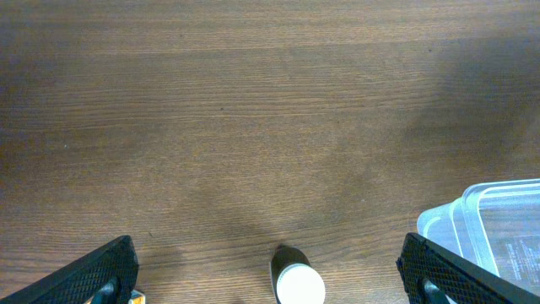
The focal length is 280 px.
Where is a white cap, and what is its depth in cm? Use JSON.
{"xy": [300, 284], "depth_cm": 17.4}
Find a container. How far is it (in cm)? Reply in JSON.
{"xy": [483, 241], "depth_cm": 20.4}
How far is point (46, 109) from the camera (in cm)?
33.5
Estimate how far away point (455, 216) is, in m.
0.237
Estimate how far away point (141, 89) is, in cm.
34.8
